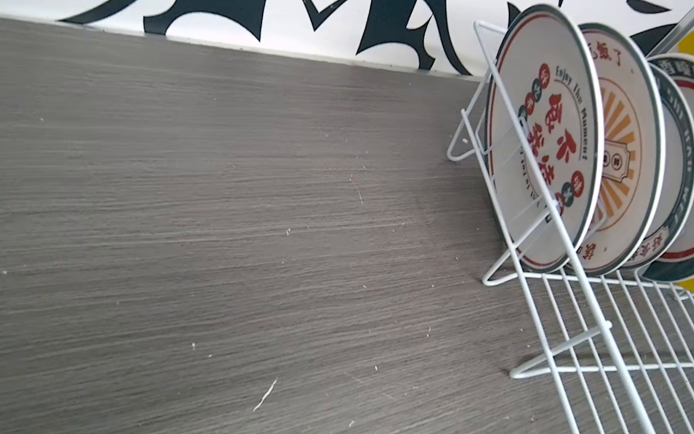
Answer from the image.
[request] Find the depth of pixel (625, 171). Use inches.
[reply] 12.0 in
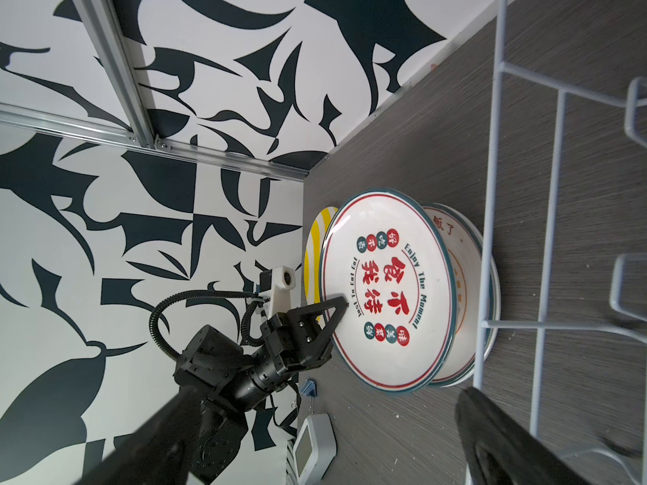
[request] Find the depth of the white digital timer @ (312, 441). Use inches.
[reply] 21.0 in
